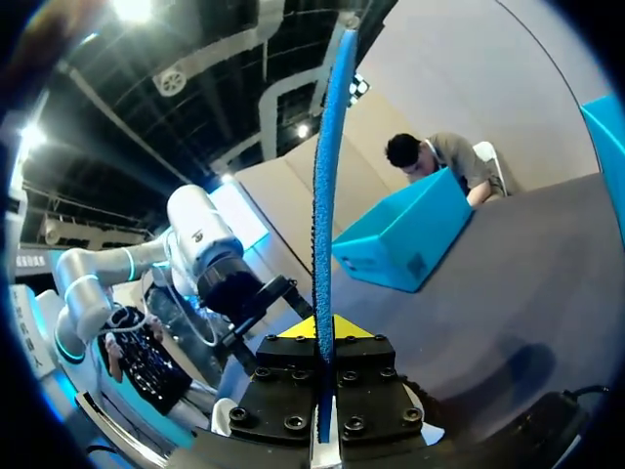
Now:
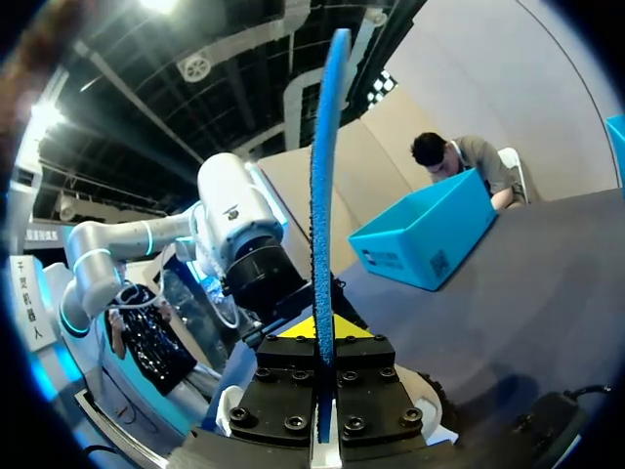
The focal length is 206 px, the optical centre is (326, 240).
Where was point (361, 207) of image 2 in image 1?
[340, 213]
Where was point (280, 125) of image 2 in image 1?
[257, 135]
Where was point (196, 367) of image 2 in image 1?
[193, 385]
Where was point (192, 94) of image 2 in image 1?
[169, 108]
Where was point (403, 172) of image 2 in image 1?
[381, 174]
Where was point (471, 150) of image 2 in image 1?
[445, 148]
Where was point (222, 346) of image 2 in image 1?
[215, 361]
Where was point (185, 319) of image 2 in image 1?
[176, 338]
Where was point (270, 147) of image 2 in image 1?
[248, 157]
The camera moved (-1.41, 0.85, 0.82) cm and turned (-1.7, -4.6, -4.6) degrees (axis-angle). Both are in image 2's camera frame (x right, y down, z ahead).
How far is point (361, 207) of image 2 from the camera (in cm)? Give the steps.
Same point in image 1: (340, 213)
Lens distortion: small
Without the rotation = (340, 213) rotated by (1.7, 4.6, 4.6) degrees = (359, 208)
Shift in x = 359 - 361 = -2 px, too small to triangulate
Depth ≈ 235.0 cm
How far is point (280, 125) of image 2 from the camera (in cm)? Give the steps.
Same point in image 1: (257, 135)
Lens distortion: too large to triangulate
Depth ≈ 489.3 cm
